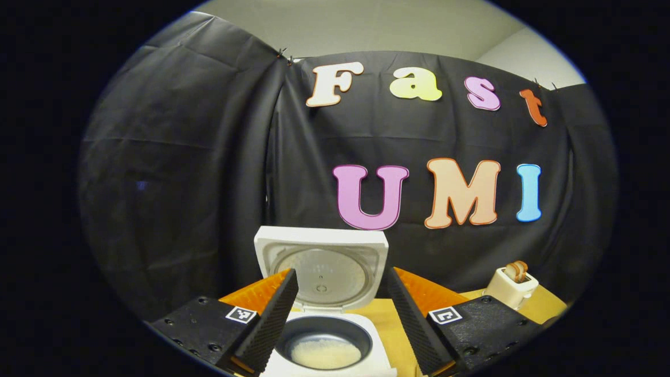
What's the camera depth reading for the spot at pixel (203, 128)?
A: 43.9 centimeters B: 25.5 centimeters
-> A
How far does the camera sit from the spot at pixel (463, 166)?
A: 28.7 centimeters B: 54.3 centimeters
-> B
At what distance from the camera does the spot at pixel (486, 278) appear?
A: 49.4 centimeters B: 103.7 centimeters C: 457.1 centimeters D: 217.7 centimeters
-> A
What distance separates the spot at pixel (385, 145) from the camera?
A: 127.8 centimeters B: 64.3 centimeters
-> B
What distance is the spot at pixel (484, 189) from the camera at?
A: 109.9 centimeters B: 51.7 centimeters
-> B
